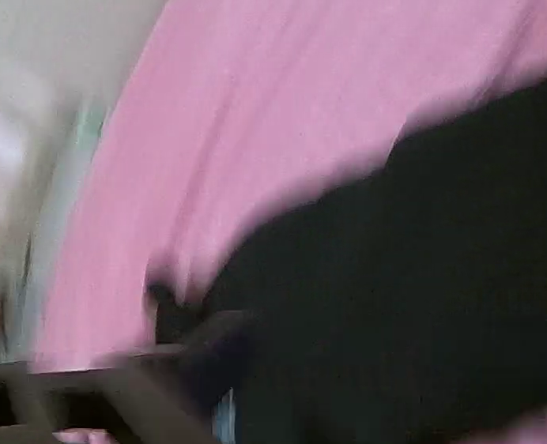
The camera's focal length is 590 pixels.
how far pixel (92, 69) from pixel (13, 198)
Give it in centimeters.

93.1 cm.

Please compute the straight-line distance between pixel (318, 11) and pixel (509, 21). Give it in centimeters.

27.5 cm.

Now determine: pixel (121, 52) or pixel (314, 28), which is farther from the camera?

Pixel (121, 52).

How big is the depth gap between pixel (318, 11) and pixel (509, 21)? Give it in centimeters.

24.0 cm.

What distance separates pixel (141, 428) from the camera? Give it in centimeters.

8.1 cm.

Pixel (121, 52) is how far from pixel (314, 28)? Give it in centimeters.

90.6 cm.

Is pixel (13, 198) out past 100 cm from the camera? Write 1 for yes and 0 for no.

1

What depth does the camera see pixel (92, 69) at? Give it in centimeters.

136.4 cm.

